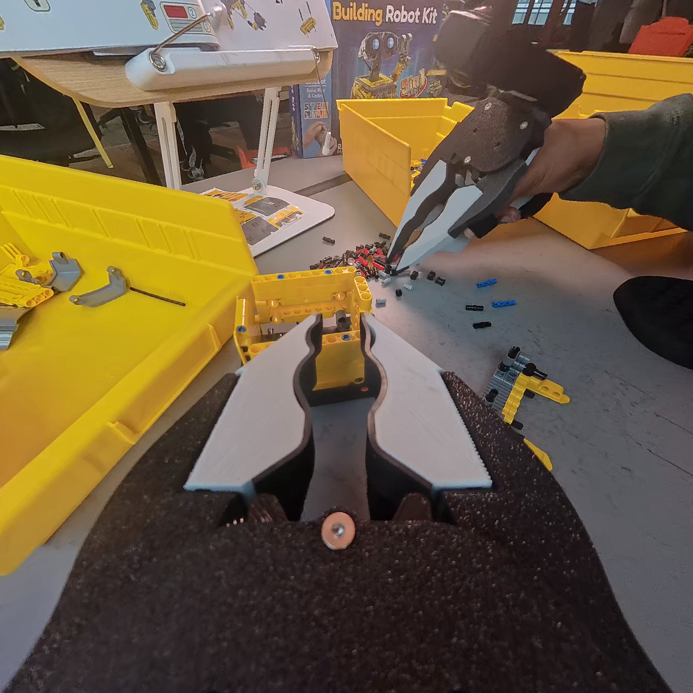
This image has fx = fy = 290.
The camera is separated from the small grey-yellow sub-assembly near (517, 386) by 220 mm.
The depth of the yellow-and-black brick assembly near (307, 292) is 205 mm.
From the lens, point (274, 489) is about 66 mm away.
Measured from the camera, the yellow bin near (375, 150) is 394 mm away.
